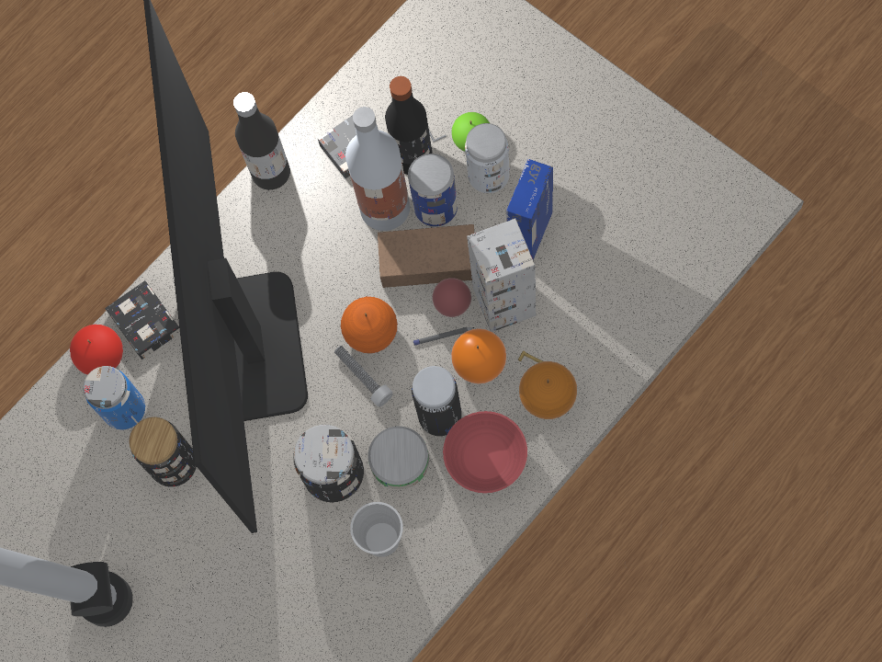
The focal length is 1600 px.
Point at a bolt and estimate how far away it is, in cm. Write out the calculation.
Position in the image: (365, 378)
Edges: (335, 349), (387, 401)
Size in the image = sqrt((387 - 335)^2 + (401 - 349)^2) = 74 px
Physical size: about 11.1 cm
Depth = focal length * physical size / size in the image = 1600 * 11.1 / 74 = 240.0 cm
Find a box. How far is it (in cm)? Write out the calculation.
Position in the image: (424, 256)
Edges: (425, 228), (429, 283)
Size in the image = sqrt((429 - 425)^2 + (283 - 228)^2) = 55 px
Physical size: about 8.1 cm
Depth = focal length * physical size / size in the image = 1600 * 8.1 / 55 = 235.6 cm
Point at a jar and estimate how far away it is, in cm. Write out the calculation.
Position in the image: (163, 451)
Edges: (145, 469), (180, 434)
Size in the image = sqrt((180 - 145)^2 + (469 - 434)^2) = 49 px
Physical size: about 6.7 cm
Depth = focal length * physical size / size in the image = 1600 * 6.7 / 49 = 218.8 cm
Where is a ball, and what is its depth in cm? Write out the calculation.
Position in the image: (451, 297)
Edges: (452, 278), (452, 316)
Size in the image = 316 - 278 = 38 px
Physical size: about 5.6 cm
Depth = focal length * physical size / size in the image = 1600 * 5.6 / 38 = 235.8 cm
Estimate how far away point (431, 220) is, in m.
2.369
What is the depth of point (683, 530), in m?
2.949
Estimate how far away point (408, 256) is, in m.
2.334
